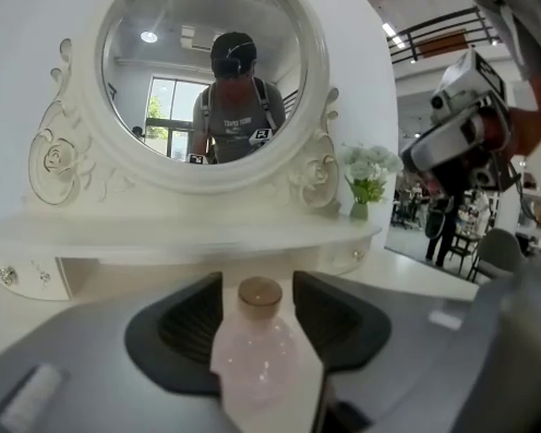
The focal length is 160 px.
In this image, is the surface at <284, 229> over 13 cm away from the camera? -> yes
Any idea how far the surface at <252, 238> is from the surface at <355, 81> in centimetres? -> 60.9
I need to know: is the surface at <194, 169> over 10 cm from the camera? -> yes
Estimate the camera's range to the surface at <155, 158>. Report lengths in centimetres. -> 22.1
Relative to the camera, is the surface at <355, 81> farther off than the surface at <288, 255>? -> yes
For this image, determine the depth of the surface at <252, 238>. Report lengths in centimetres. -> 24.4
